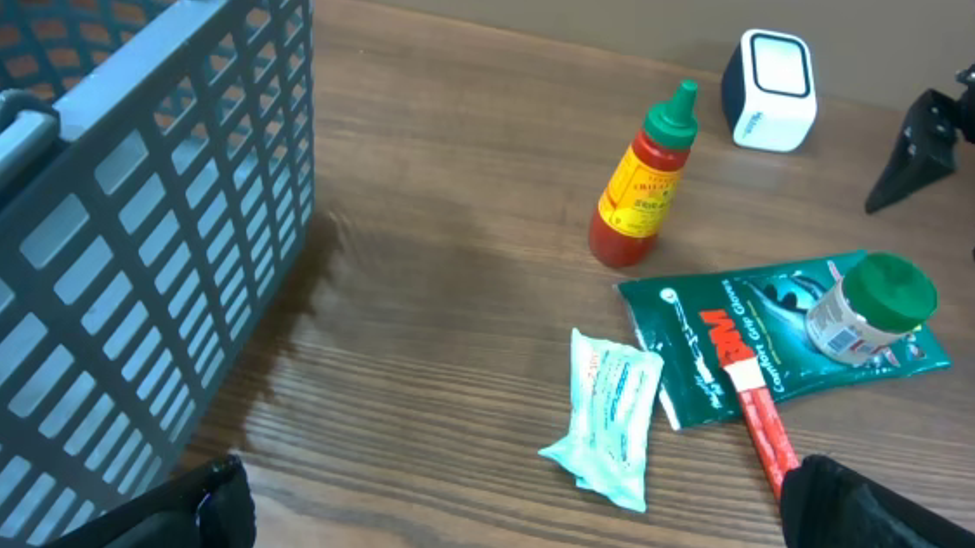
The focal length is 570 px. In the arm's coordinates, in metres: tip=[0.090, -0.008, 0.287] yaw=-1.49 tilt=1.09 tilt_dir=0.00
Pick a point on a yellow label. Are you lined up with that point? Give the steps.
Yellow label: pixel (634, 205)
Going straight down, the gripper lands: below the picture
Gap right in the picture: about 0.127 m
Gap up in the picture: about 0.301 m
Picture right, in the arm's axes = (cos(yaw), sin(yaw)) = (cos(-1.49), sin(-1.49)) = (0.081, -0.997)
Picture up, in the arm's axes = (-sin(yaw), cos(yaw)) = (0.997, 0.081)
Move = gap right * picture right + gap up * picture up = 0.127 * (0.081, -0.997) + 0.301 * (0.997, 0.081) = (0.310, -0.102) m
New position = tip + move = (0.090, -0.008) + (0.310, -0.102) = (0.400, -0.110) m
Distance to move = sqrt(0.310^2 + (-0.102)^2) = 0.326 m
Lined up (within 0.02 m)? 0.326 >= 0.02, so no
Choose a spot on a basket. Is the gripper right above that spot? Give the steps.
Basket: pixel (139, 70)
Going straight down, the gripper lands: below the picture
Gap right in the picture: about -0.126 m
Gap up in the picture: about 0.139 m
Picture right, in the arm's axes = (cos(yaw), sin(yaw)) = (cos(-1.49), sin(-1.49)) = (0.081, -0.997)
Picture up, in the arm's axes = (-sin(yaw), cos(yaw)) = (0.997, 0.081)
Move = gap right * picture right + gap up * picture up = -0.126 * (0.081, -0.997) + 0.139 * (0.997, 0.081) = (0.128, 0.137) m
New position = tip + move = (0.090, -0.008) + (0.128, 0.137) = (0.218, 0.129) m
Distance to move = sqrt(0.128^2 + 0.137^2) = 0.187 m
Lined up (within 0.02 m)? 0.187 >= 0.02, so no
